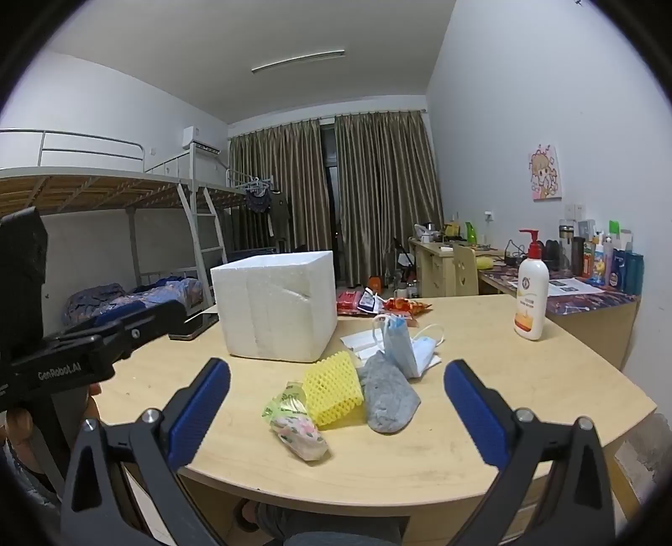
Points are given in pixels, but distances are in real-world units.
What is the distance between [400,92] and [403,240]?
95.63 inches

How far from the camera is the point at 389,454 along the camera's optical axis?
0.204m

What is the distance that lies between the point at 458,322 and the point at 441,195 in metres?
3.462

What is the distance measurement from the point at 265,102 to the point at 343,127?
1333 mm

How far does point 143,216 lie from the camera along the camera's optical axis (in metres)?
2.194

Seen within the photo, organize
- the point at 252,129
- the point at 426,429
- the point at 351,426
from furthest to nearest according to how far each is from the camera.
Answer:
the point at 252,129 → the point at 351,426 → the point at 426,429

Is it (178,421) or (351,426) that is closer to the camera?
(178,421)

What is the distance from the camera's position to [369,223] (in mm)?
3632

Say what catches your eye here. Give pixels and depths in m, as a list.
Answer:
- desk (451, 448): 0.195 m

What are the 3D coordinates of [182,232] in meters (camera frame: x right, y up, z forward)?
(-1.987, 0.693, 2.845)

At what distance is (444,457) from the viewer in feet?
0.609

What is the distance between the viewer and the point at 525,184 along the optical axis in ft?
3.994

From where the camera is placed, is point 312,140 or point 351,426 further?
point 312,140

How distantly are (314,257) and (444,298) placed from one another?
41.9cm

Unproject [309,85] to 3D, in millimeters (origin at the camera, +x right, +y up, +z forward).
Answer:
(-380, 2874, 2868)

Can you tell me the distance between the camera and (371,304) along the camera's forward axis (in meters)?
0.604

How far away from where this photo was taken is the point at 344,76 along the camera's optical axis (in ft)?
8.737

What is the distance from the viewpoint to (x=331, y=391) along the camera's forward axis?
0.271 m
